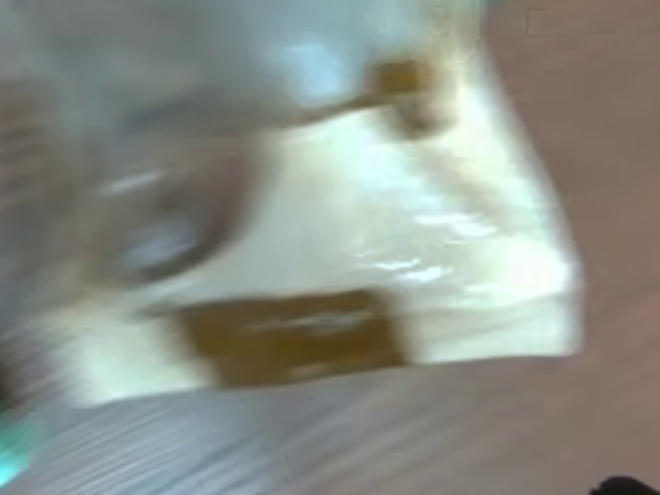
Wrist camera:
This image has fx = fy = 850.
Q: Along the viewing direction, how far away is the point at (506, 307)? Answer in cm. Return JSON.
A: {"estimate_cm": 23.0}
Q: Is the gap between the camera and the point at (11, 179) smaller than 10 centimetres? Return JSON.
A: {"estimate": false}
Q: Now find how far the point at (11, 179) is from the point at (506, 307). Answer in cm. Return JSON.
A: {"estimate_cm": 14.9}
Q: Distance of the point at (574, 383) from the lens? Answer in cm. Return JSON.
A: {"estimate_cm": 33.6}
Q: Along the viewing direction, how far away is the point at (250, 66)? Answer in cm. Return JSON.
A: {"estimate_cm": 18.6}
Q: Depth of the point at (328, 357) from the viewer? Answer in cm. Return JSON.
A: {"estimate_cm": 25.2}
